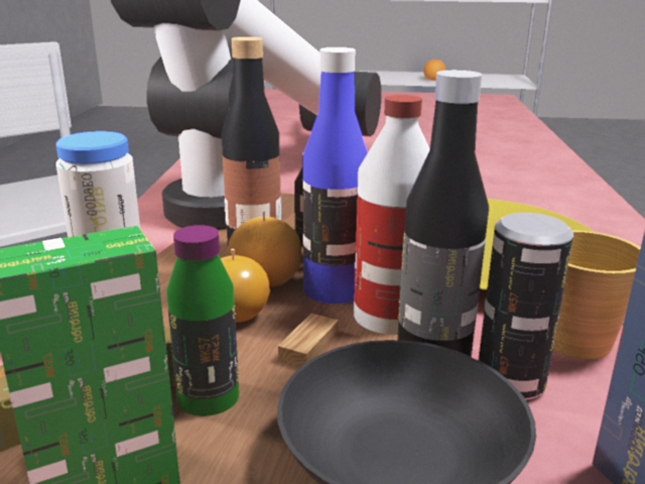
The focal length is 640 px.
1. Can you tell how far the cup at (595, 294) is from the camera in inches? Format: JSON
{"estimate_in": 19.6}
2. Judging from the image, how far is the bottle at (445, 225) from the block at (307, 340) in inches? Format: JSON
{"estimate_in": 6.2}
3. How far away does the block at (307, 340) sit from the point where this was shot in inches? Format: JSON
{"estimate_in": 20.6}
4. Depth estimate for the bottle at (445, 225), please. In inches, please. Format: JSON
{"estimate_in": 17.4}
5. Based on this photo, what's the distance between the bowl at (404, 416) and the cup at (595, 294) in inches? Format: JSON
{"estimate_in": 7.1}
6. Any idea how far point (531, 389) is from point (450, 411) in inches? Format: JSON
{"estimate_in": 2.7}
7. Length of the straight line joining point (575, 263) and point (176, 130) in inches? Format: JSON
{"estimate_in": 18.6}
